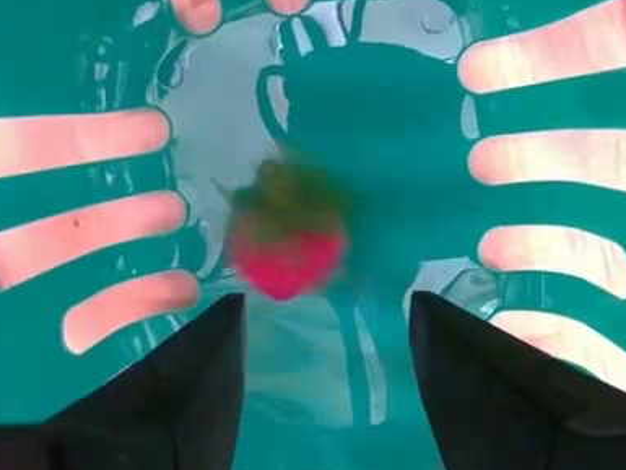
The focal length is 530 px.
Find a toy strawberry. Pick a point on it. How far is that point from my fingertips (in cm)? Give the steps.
Where the fingertips would meet: pixel (335, 313), depth ≈ 10.9 cm
Toy strawberry: pixel (286, 231), depth ≈ 16.6 cm
Forward = object depth - fingertip depth = 16.6 - 10.9 = 5.7 cm
Right of the fingertips ≈ -1.0 cm
Down from the fingertips ≈ -1.6 cm
Total distance = sqrt(forward^2 + right^2 + down^2) = sqrt(5.7^2 + (-1.0)^2 + (-1.6)^2) = 6.0 cm
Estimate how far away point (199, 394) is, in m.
0.07
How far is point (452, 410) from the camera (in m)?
0.08
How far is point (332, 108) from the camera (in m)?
0.15
